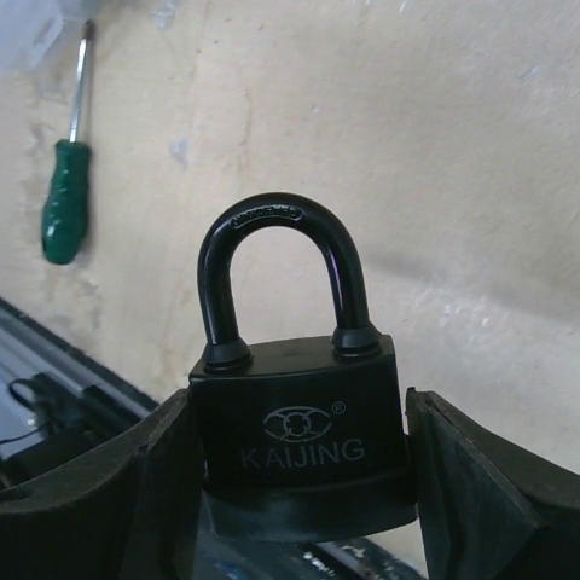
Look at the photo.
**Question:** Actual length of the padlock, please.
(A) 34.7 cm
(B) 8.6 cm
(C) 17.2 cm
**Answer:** (B)

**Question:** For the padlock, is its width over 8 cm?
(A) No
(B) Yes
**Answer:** (A)

